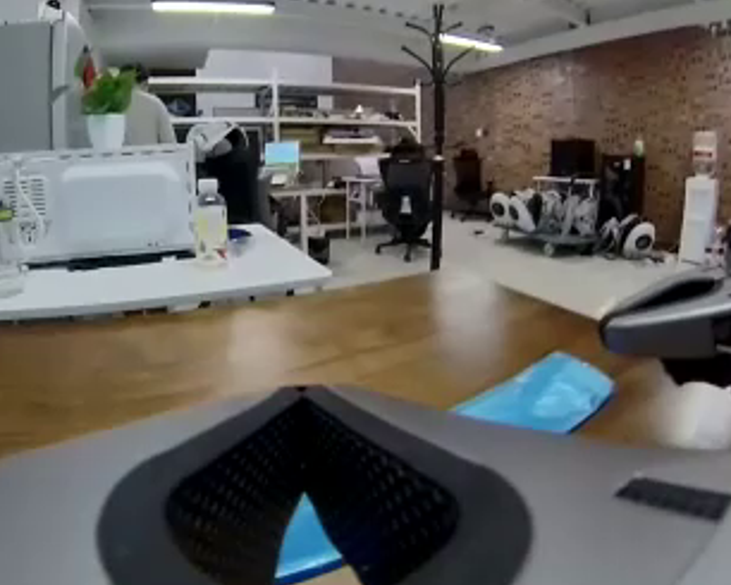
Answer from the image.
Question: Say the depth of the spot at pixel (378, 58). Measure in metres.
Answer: The depth is 3.878 metres.

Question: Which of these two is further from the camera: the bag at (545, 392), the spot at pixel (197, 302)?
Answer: The spot at pixel (197, 302) is more distant.

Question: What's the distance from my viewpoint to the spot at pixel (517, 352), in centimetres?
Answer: Roughly 49.1 centimetres from the viewpoint.

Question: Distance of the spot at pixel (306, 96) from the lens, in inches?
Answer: Maybe 143.1 inches.

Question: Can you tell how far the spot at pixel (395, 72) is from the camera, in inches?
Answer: The camera is 158.1 inches from the spot at pixel (395, 72).

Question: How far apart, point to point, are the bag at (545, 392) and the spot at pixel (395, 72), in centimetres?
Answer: It's about 460.8 centimetres.

